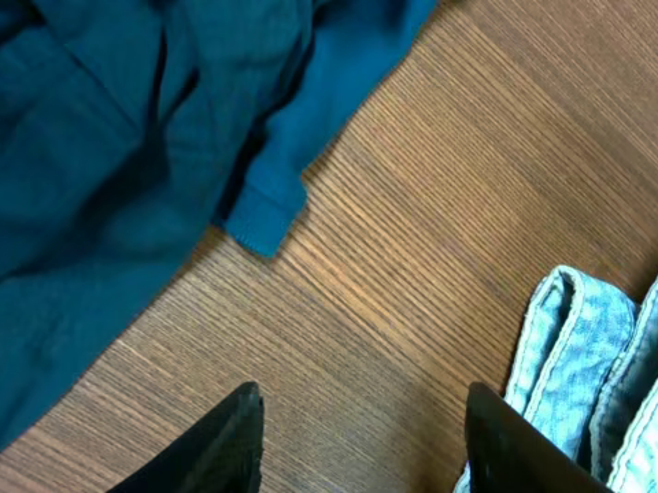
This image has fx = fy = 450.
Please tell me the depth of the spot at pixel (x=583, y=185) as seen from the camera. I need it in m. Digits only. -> 0.201
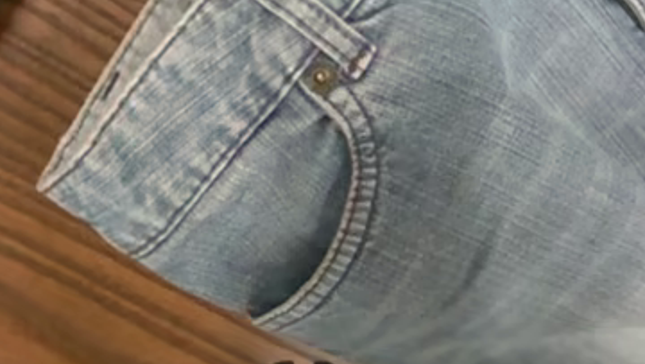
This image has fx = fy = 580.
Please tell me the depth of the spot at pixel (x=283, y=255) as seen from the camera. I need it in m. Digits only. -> 0.191
